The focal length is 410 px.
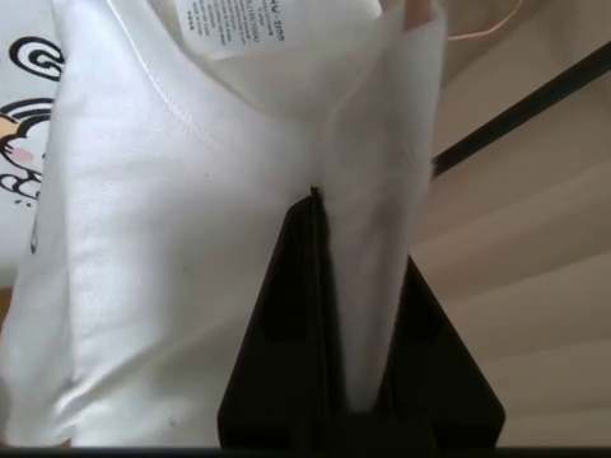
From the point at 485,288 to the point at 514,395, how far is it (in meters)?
0.34

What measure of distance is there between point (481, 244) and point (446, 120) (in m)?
0.27

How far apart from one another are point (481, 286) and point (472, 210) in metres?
0.19

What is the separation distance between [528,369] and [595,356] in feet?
0.49

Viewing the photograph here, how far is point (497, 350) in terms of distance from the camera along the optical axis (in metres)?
0.96

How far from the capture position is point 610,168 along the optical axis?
2.040ft

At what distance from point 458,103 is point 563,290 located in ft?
1.35

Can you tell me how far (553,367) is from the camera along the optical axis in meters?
0.89

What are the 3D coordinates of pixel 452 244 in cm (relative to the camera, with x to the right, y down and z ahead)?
(30.7, 3.3, 86.5)

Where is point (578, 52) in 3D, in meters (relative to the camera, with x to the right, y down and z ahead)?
(0.374, -0.242, 0.560)

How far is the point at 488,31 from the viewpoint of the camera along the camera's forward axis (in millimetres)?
604

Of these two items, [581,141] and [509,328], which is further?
[509,328]

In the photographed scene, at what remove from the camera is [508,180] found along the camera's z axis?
0.72 m

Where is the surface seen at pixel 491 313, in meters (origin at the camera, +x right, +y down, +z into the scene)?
(0.409, 0.186, 0.905)

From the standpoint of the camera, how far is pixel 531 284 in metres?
0.81

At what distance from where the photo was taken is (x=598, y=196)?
65.3cm

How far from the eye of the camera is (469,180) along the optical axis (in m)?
0.76

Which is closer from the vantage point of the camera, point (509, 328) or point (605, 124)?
point (605, 124)

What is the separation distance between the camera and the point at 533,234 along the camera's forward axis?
75.0 centimetres

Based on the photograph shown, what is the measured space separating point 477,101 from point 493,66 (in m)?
0.06
